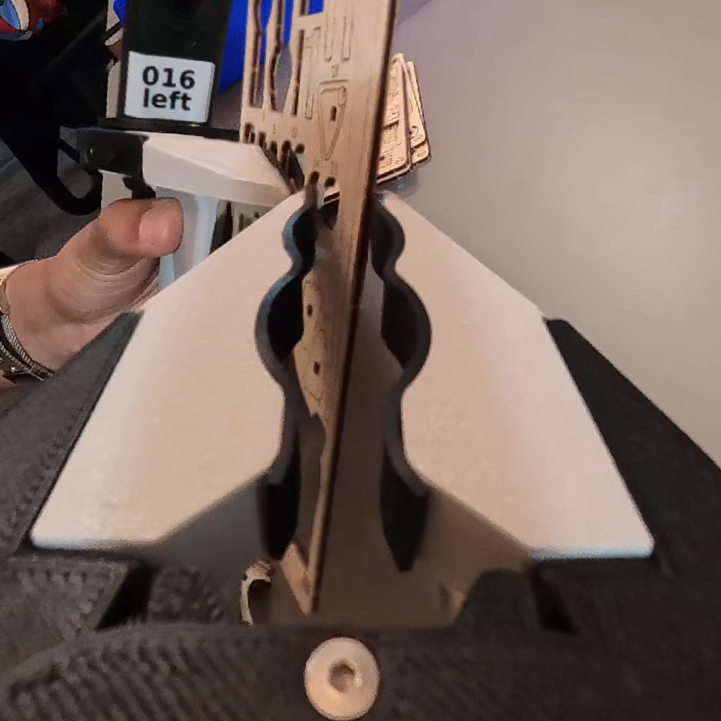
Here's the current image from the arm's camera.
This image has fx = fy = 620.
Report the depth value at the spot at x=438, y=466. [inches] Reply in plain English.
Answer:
The depth is 3.0 in.
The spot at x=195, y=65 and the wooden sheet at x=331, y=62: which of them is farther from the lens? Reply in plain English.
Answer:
I'd go with the spot at x=195, y=65.
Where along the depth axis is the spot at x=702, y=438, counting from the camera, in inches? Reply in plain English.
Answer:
About 7.5 in from the camera.
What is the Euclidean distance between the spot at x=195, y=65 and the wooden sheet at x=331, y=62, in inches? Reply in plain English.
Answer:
Just about 6.4 in.
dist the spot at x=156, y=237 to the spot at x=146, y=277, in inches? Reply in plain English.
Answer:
They're about 2.6 in apart.
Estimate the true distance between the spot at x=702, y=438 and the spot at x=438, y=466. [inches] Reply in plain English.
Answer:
Straight line: 5.8 in.
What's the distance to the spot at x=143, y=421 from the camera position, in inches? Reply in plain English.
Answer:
3.1 in or so.
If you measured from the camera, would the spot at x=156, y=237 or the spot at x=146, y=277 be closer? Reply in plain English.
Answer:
The spot at x=156, y=237 is closest.
